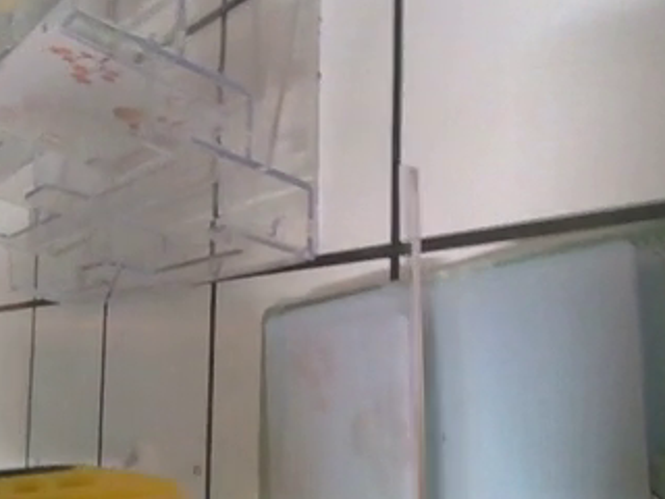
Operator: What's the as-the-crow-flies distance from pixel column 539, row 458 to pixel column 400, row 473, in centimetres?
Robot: Pixel column 400, row 473 lies at a distance from pixel column 539, row 458 of about 4.2cm.
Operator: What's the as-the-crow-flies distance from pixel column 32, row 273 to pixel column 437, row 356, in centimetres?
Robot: Pixel column 437, row 356 lies at a distance from pixel column 32, row 273 of about 33.2cm.
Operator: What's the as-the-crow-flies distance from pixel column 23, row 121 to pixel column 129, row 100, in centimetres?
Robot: Pixel column 129, row 100 lies at a distance from pixel column 23, row 121 of about 5.3cm.
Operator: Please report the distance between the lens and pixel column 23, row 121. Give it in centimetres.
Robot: Pixel column 23, row 121 is at a depth of 28.6cm.
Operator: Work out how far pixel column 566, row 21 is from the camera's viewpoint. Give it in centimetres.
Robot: Pixel column 566, row 21 sits 18.3cm from the camera.
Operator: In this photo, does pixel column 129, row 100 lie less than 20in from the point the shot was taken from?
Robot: yes
